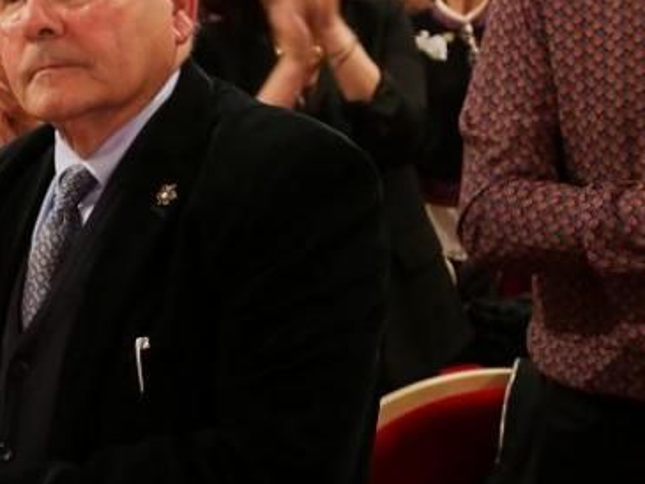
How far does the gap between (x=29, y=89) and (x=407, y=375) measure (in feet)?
3.67

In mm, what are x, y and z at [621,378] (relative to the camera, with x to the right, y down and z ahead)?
(318, 145, 1366)

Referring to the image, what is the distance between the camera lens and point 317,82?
2.23m

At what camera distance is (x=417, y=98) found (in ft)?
7.44

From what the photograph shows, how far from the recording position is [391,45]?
2325 millimetres

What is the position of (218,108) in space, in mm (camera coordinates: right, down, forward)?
(-106, -136, 1286)

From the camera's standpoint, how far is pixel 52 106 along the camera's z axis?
1252 mm

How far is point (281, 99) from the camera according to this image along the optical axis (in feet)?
6.83

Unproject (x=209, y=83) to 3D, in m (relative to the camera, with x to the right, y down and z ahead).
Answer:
(-0.12, -0.17, 1.31)

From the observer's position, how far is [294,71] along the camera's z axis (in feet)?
6.93

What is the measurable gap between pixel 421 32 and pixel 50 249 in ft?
6.60

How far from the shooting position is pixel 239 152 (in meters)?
1.21

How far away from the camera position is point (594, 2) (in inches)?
54.1

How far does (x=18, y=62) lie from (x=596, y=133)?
24.2 inches

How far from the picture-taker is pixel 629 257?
4.20ft

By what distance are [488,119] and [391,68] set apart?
885 millimetres
